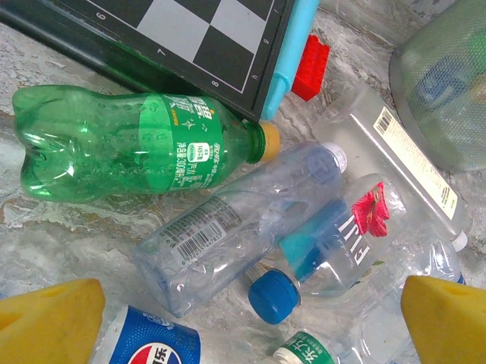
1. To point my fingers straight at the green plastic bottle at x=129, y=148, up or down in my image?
up
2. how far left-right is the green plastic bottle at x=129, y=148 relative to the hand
left 6.1 cm
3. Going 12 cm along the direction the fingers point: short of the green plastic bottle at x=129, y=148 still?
nope
